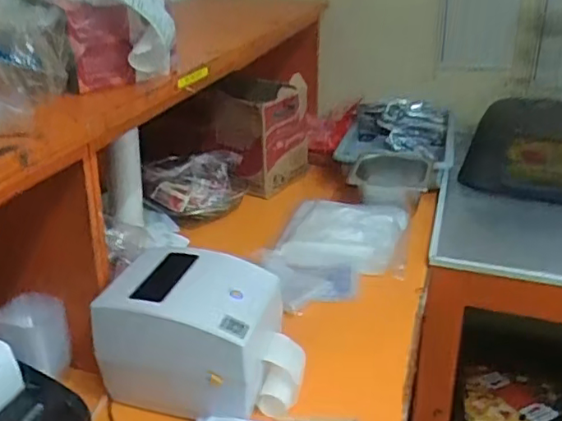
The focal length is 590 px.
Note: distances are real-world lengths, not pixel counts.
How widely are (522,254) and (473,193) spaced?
172mm

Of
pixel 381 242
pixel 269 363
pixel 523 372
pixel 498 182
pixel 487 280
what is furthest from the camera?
pixel 523 372

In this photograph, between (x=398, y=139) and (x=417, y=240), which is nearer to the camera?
(x=417, y=240)

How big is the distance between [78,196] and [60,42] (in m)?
0.186

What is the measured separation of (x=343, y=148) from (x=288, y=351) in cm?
72.6

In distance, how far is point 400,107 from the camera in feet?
5.595

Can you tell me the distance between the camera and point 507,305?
42.53 inches

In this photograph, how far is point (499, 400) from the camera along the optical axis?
147.6 cm

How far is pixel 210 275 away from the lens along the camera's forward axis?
2.612 ft

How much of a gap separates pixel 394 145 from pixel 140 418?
106.5cm

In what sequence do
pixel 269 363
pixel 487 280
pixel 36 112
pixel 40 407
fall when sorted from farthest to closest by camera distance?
pixel 487 280, pixel 269 363, pixel 40 407, pixel 36 112

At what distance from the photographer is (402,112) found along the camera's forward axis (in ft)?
5.522

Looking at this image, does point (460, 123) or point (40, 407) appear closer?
point (40, 407)

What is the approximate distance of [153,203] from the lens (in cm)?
124.3

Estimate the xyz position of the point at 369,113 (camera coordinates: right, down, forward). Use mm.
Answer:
(248, -273, 1646)

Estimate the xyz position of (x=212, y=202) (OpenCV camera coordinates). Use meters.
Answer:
(-0.151, -0.017, 1.292)

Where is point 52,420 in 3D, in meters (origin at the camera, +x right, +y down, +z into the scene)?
(-0.271, 0.249, 0.696)

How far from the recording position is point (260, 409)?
31.08 inches

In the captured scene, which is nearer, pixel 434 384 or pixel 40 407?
pixel 40 407

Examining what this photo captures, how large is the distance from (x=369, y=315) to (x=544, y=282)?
31.8 centimetres

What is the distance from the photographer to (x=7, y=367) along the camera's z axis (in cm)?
71.7

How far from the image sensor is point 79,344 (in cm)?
85.9

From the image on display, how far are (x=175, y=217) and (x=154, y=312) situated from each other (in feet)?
1.851
